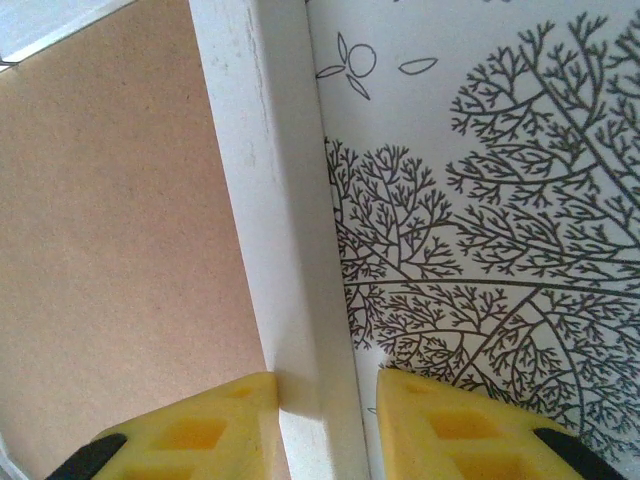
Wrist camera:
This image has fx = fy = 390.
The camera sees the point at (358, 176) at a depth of 3.1 in.
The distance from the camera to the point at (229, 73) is 2.8 in.
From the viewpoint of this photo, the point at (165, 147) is 4.1 in away.
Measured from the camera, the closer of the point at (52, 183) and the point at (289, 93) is the point at (289, 93).
